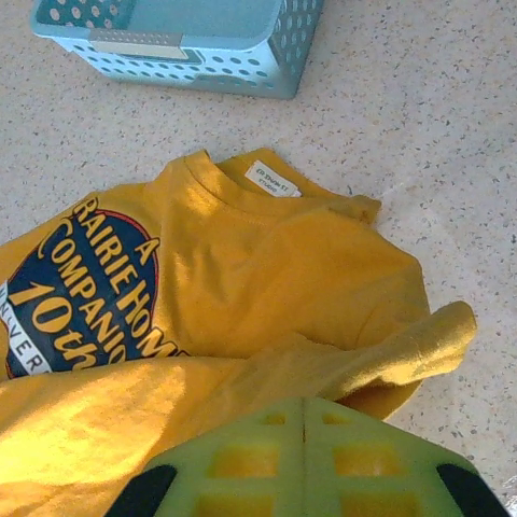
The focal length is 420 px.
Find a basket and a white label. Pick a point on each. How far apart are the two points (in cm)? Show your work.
Basket: pixel (246, 47), depth ≈ 26.5 cm
White label: pixel (260, 172), depth ≈ 32.4 cm
Gap in the image plane ≈ 6.7 cm
Depth gap = 32.4 - 26.5 = 5.9 cm
Straight-line distance = sqrt(gap in the image plane^2 + depth gap^2) = sqrt(6.7^2 + 5.9^2) = 8.9 cm
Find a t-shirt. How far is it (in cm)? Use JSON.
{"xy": [191, 298], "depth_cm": 29.8}
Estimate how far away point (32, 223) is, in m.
0.395
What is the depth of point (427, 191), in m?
0.303
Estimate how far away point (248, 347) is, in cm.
29.1
